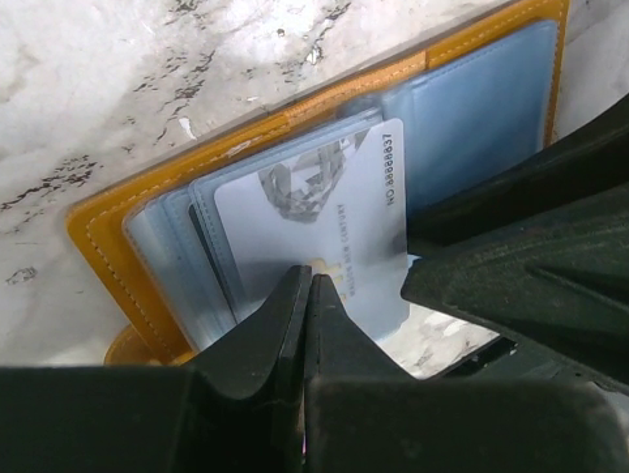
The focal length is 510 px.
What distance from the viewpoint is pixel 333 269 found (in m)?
0.16

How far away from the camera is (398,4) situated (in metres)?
0.13

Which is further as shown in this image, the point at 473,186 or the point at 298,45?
the point at 473,186

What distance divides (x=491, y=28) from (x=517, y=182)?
0.05m

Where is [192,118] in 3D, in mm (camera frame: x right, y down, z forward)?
(-28, -28, 119)

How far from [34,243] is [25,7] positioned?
0.05 meters

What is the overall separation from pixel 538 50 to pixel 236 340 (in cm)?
12.8

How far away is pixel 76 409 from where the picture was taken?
3.2 cm

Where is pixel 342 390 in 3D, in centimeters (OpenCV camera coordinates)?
(0.2, 1.0, 3.2)

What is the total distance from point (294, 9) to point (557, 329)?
0.12 metres

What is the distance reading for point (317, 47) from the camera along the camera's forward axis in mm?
126

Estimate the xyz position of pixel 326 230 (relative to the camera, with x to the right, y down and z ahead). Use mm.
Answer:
(4, -2, 146)

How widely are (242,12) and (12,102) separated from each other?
0.164 feet

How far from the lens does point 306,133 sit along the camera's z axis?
130 millimetres

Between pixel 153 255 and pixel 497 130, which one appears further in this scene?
pixel 497 130

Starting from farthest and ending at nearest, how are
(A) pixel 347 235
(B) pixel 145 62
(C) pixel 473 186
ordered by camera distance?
1. (C) pixel 473 186
2. (A) pixel 347 235
3. (B) pixel 145 62

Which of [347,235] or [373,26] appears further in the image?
[347,235]

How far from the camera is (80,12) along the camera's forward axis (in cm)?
9.6

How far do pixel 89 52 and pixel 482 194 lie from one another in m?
0.12

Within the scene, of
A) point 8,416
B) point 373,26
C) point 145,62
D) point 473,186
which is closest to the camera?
point 8,416

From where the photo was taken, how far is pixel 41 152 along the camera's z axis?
0.350ft

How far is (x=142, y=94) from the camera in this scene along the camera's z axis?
0.11m

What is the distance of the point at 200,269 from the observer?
13.5 cm
